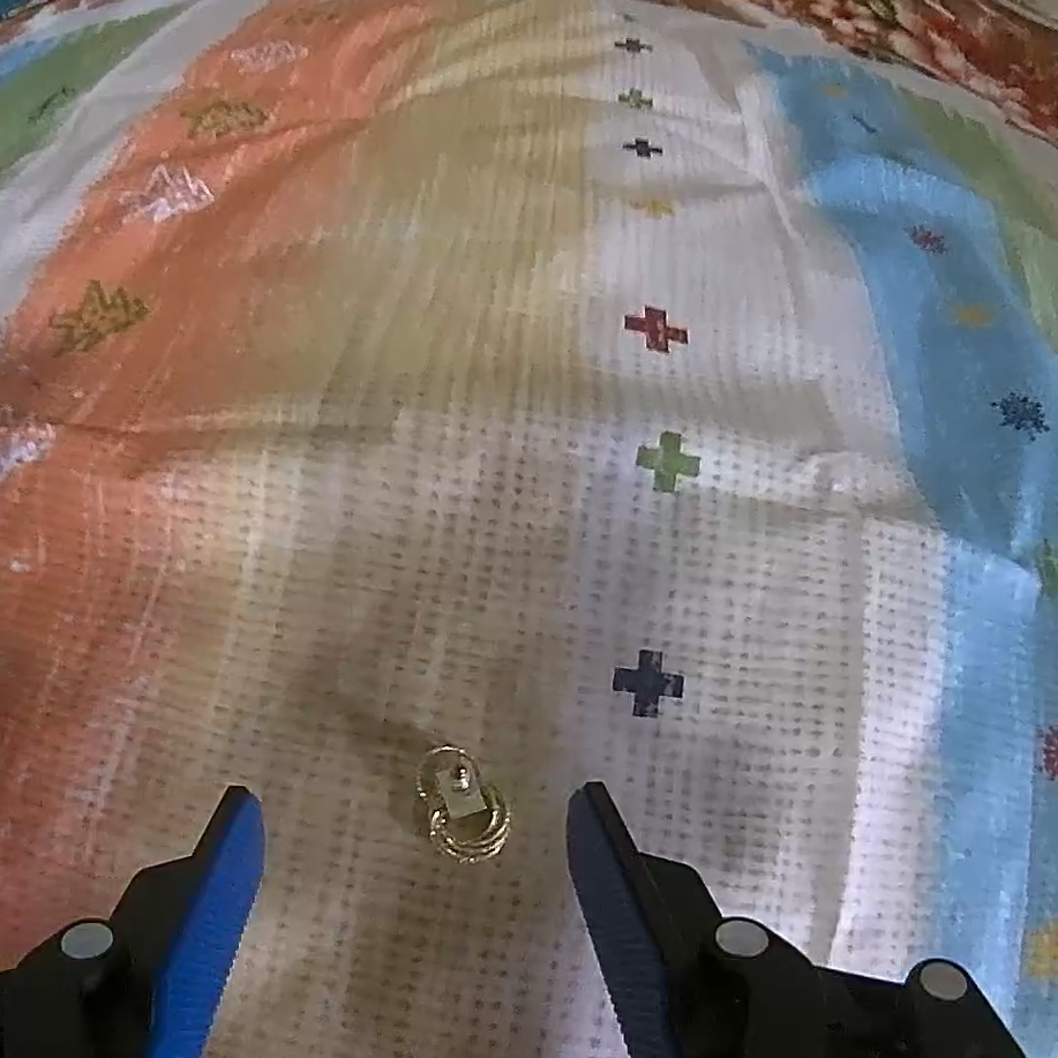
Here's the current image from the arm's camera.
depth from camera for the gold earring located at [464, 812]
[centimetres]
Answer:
Around 15.0cm
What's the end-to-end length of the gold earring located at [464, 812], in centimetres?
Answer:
Around 2.6cm
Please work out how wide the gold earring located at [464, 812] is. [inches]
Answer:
Around 0.7in
